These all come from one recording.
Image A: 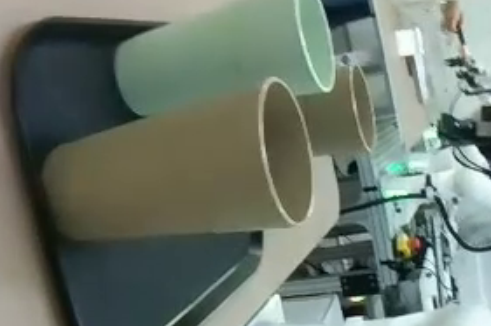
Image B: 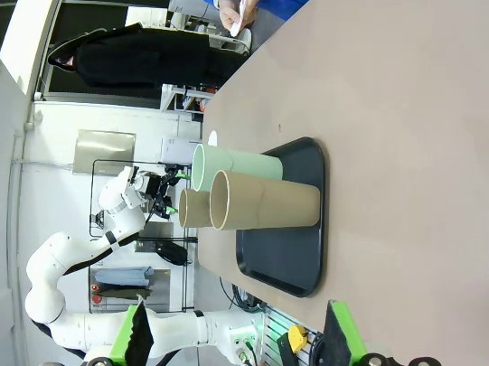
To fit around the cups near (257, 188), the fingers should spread 71 mm.
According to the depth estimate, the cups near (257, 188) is 441 mm from the camera.
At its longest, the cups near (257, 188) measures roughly 169 mm.
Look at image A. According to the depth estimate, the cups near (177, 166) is 333 mm from the camera.
